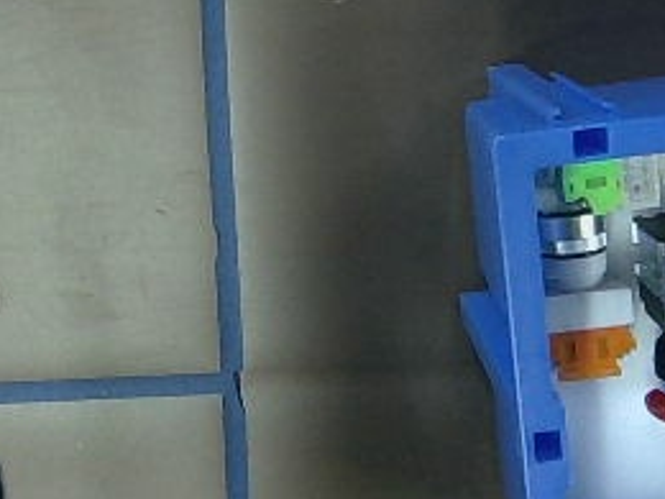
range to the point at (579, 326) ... 18.1 inches.
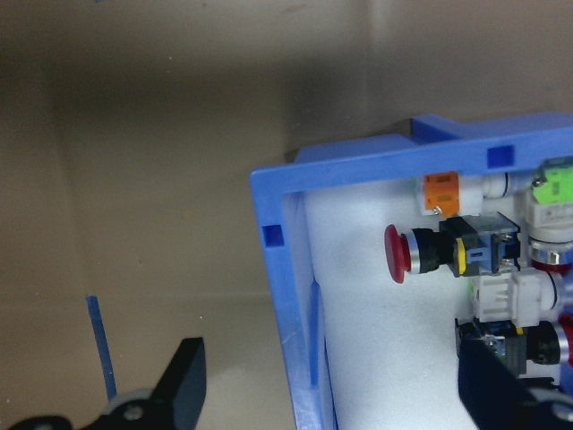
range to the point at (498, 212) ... 10.3 inches.
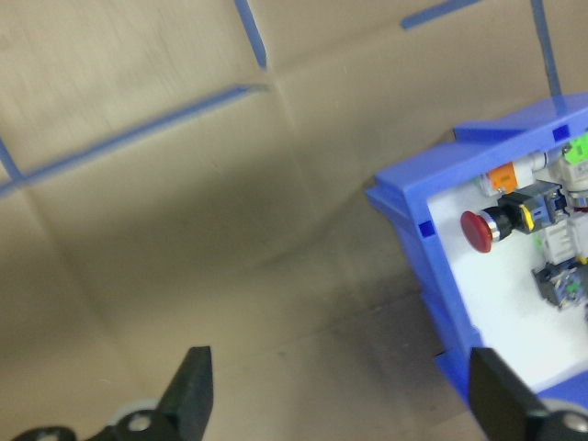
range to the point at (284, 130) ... 14.2 inches.
